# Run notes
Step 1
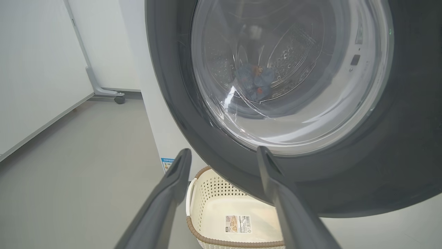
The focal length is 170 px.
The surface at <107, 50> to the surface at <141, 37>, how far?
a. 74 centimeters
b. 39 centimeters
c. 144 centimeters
a

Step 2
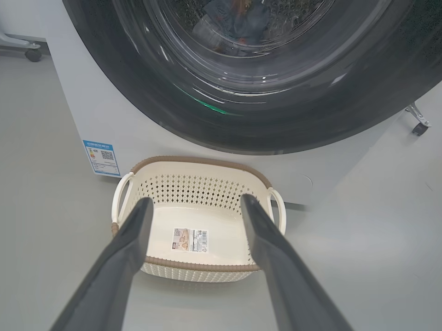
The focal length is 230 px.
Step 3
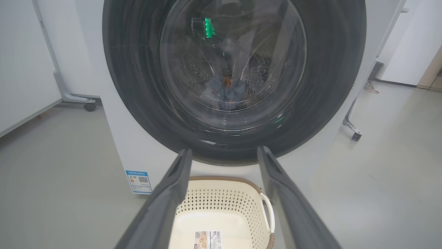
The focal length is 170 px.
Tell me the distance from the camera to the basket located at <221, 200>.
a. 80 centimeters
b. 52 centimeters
b

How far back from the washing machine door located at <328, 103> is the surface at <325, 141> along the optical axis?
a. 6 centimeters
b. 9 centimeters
b

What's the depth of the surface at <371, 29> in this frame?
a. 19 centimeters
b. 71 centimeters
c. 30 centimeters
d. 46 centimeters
c

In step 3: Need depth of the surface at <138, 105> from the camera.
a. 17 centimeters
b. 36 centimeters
b

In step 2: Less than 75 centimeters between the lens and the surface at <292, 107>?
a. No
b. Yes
b

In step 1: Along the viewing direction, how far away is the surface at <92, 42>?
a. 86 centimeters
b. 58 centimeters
a

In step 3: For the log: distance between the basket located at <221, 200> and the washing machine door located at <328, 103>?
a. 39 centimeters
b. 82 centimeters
a

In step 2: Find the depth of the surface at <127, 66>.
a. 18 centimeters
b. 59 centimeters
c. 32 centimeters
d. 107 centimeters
c

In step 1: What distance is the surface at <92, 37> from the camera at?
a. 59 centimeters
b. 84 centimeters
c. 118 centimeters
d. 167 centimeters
b

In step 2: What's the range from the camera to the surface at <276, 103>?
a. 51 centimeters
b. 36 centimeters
b

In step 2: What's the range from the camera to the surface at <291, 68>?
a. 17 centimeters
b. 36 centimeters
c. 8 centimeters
b

